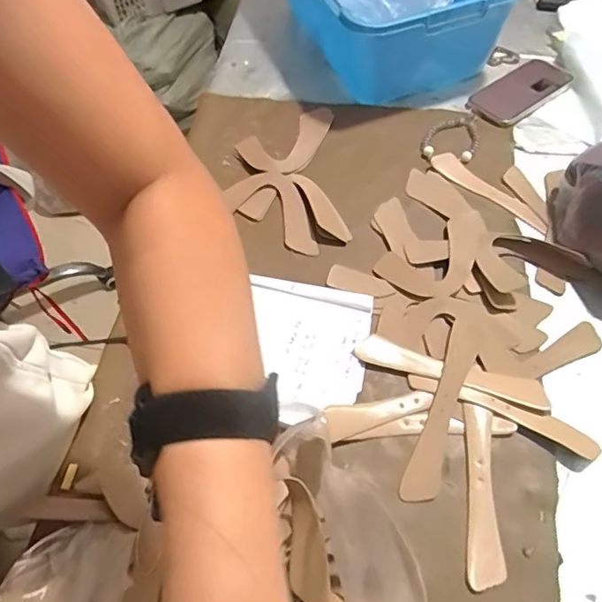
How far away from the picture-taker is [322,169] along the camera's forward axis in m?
0.683

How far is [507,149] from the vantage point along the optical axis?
71.1cm

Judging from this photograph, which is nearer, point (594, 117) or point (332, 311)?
point (332, 311)

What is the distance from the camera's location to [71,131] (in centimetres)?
21.2

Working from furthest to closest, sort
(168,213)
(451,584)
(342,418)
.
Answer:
(342,418) > (451,584) > (168,213)

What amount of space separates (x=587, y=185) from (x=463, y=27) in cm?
27.4

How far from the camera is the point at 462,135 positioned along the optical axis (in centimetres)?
71.2

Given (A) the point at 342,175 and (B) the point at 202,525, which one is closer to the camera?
(B) the point at 202,525

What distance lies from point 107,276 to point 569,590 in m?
1.255

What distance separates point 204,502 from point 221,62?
78.5 centimetres

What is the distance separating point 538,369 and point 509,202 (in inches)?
8.94

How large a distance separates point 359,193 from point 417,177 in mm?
85

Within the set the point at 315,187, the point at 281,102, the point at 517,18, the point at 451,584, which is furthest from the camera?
the point at 517,18

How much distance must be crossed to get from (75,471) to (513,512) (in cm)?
41.7

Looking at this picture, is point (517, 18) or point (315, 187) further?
point (517, 18)

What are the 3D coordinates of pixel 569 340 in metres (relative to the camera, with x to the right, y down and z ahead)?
(0.292, 0.042, 0.562)

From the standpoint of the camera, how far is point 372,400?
53.7 cm

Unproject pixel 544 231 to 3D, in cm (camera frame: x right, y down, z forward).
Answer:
(29.4, -8.4, 62.0)

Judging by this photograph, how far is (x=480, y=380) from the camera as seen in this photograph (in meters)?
0.536

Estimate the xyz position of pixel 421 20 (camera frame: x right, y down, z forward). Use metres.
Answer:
(0.150, -0.350, 0.629)

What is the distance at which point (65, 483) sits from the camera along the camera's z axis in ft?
1.651

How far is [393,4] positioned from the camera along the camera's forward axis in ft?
2.242

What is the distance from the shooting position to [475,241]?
0.620 m
